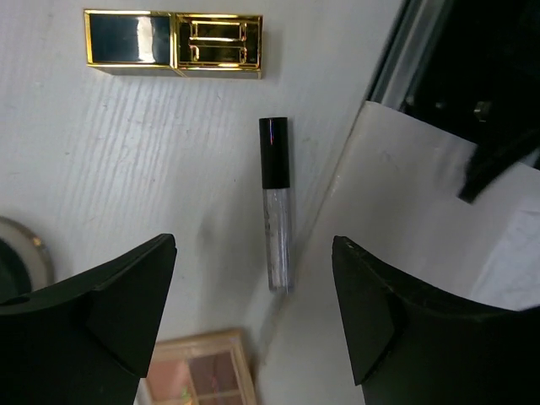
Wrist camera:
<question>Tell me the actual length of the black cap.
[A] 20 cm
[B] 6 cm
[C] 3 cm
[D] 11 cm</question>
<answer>[C] 3 cm</answer>
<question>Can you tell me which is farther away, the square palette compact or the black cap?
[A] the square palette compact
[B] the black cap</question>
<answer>[A] the square palette compact</answer>
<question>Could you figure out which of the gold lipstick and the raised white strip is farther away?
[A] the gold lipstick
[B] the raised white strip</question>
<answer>[B] the raised white strip</answer>
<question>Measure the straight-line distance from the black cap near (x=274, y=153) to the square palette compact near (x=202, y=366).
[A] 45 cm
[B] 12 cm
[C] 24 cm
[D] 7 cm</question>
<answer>[B] 12 cm</answer>
